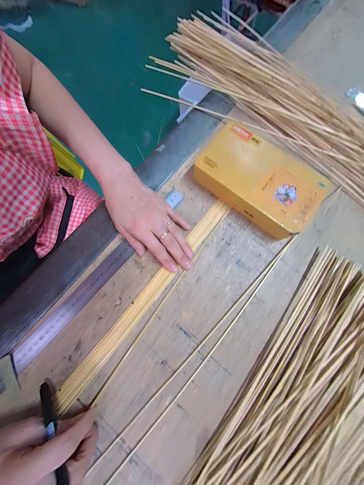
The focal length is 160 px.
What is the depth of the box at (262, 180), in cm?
25.4
